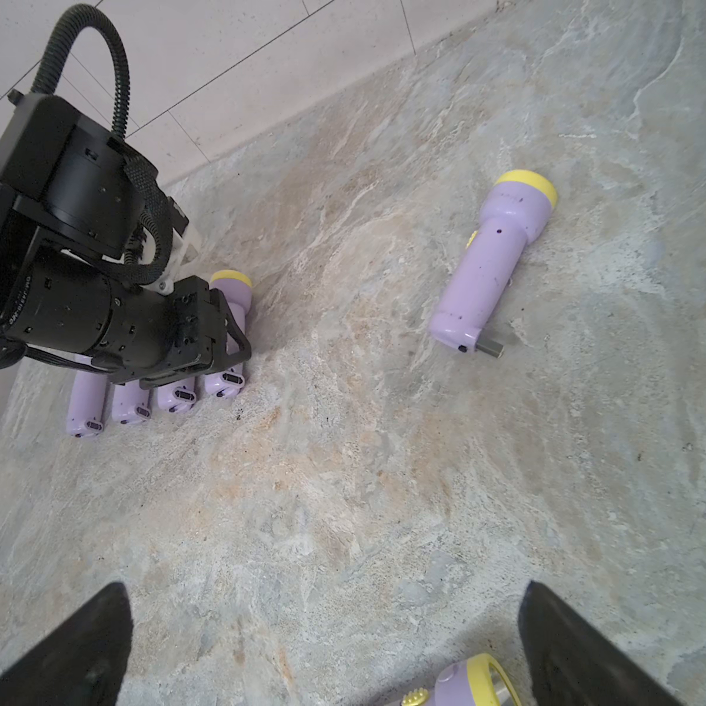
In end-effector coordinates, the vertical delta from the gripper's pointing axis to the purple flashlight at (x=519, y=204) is 6.4cm up.
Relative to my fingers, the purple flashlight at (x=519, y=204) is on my right.
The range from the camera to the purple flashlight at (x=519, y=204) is 28.0cm.
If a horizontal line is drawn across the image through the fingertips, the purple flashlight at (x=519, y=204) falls above it.
